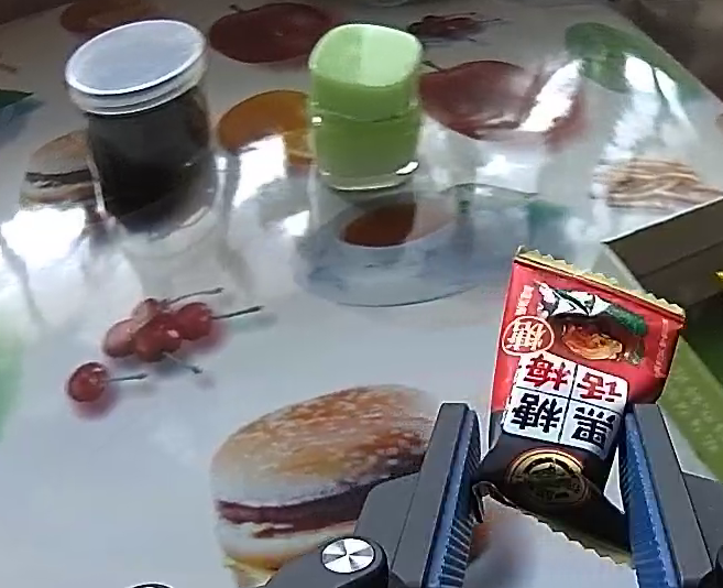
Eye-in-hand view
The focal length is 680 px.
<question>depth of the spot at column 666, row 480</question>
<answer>Roughly 88 mm.</answer>
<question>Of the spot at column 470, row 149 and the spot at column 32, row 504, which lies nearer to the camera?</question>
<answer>It looks like the spot at column 32, row 504 is nearer.</answer>
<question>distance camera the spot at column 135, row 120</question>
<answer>Around 296 mm.</answer>
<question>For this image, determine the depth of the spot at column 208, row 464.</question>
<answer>Maybe 234 mm.</answer>
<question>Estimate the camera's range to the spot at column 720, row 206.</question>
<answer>Close to 267 mm.</answer>
